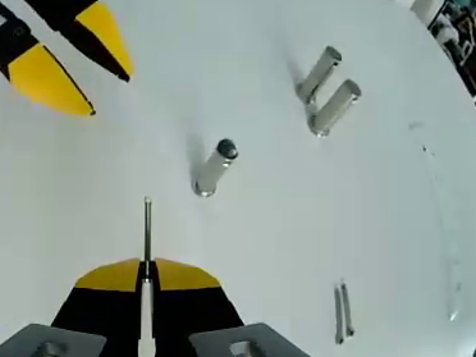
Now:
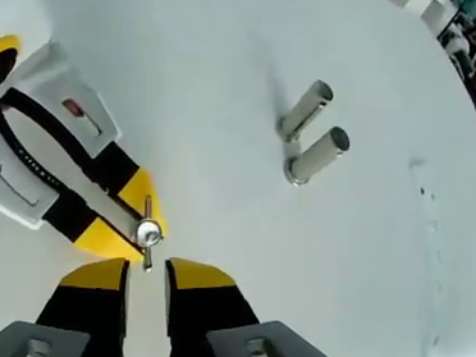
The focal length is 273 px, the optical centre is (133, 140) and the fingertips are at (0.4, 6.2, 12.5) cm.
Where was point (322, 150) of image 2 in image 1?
[338, 101]
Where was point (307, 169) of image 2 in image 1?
[327, 121]
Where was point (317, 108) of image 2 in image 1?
[331, 69]
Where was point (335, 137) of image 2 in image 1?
[349, 85]
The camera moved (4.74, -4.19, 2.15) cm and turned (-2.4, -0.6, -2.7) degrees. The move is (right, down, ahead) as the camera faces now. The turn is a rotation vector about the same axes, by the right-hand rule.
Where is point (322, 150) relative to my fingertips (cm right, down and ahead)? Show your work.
In image 1: (338, 101)
Lens distortion: too large to triangulate
Depth ≈ 15.9 cm
Right of the camera ≈ 13.4 cm
Down from the camera ≈ 0.7 cm
From the fingertips = (right, down, depth) - fingertips = (13.4, 0.7, 15.9) - (0.4, 6.2, 12.5) = (13.0, -5.5, 3.4) cm
Between the fingers? no
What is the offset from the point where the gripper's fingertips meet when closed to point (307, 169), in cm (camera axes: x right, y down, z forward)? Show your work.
In image 1: (327, 121)
Lens distortion: too large to triangulate
Depth ≈ 18.0 cm
Right of the camera ≈ 13.6 cm
Down from the camera ≈ 2.3 cm
From the fingertips = (right, down, depth) - fingertips = (13.6, 2.3, 18.0) - (0.4, 6.2, 12.5) = (13.2, -3.9, 5.5) cm
Between the fingers? no
